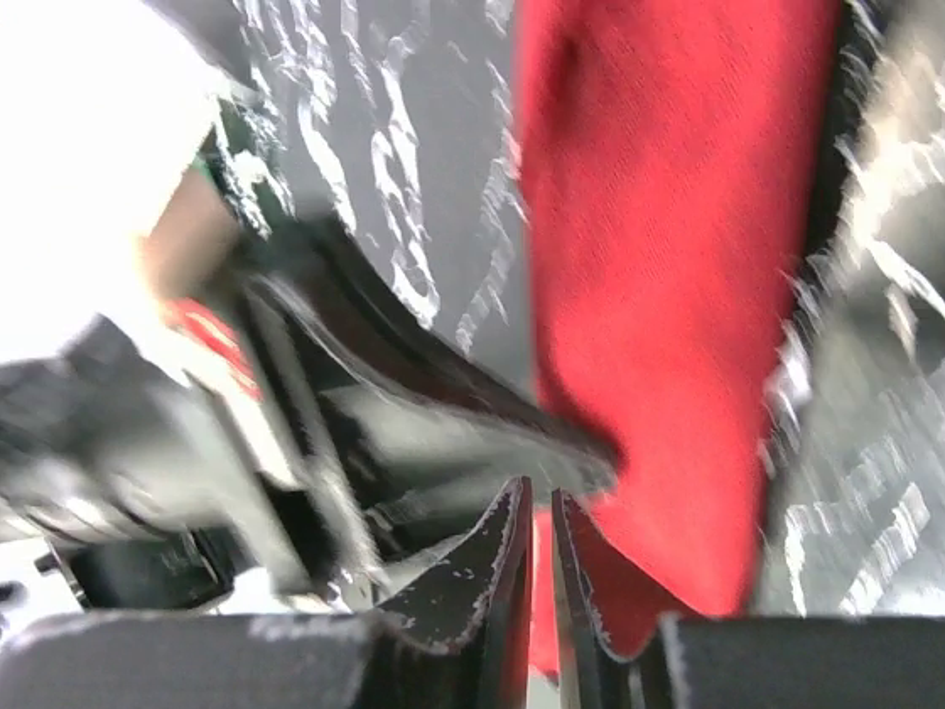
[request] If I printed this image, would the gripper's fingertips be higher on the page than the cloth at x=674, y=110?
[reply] no
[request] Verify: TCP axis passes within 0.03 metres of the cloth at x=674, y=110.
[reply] no
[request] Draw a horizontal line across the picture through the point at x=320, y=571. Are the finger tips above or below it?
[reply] above
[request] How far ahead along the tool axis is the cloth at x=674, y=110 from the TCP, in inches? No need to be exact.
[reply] 3 inches
